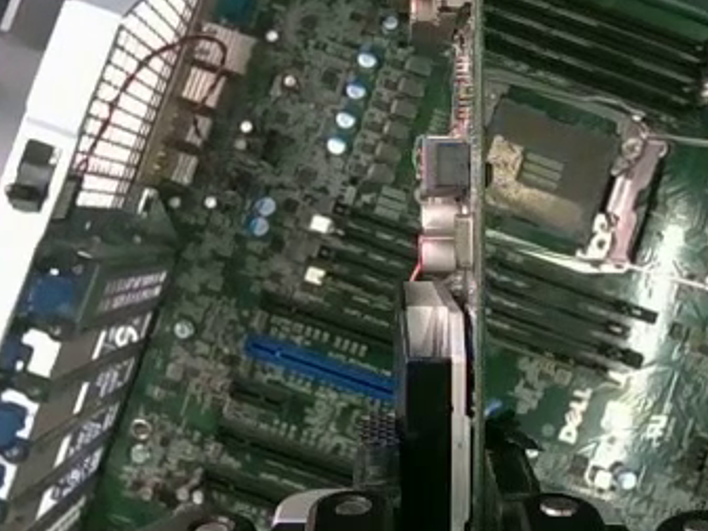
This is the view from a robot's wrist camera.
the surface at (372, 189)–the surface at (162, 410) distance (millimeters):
137
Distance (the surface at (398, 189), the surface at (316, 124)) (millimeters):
48
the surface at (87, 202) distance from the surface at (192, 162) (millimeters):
72
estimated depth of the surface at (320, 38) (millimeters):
374
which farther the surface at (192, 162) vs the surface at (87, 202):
surface at (192, 162)
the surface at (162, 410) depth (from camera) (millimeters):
384
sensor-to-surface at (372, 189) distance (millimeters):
375
